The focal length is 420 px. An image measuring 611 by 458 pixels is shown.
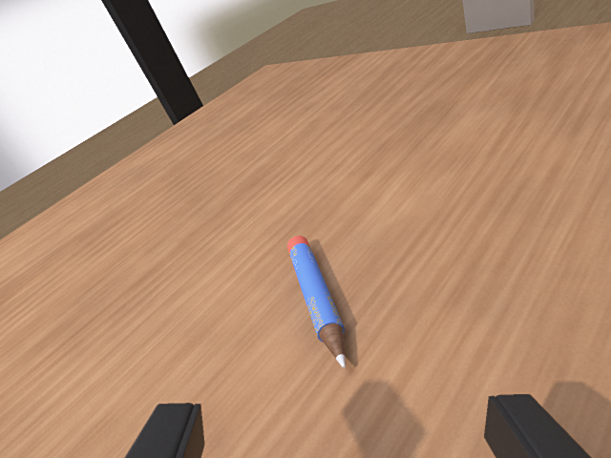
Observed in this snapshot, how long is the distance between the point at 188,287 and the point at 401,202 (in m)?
0.134

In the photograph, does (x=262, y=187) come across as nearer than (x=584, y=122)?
No

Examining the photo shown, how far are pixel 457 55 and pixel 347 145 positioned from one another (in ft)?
0.511

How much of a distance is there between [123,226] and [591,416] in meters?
0.331

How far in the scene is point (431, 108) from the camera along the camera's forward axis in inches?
12.46

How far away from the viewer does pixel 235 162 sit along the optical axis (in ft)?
1.210

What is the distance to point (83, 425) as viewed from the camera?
0.191m

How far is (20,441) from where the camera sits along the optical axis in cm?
19.7

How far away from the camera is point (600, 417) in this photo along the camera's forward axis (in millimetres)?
122

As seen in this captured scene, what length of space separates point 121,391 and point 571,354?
0.191 metres

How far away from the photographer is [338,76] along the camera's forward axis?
1.489 feet

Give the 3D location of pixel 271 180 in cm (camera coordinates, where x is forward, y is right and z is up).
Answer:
(31.6, -2.6, 3.7)

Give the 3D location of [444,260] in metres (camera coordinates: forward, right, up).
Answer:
(0.192, 0.064, -0.014)

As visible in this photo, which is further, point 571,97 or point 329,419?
point 571,97

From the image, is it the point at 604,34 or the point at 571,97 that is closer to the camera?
the point at 571,97

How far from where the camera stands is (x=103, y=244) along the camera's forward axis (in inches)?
13.12

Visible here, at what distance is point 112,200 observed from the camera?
0.403 meters
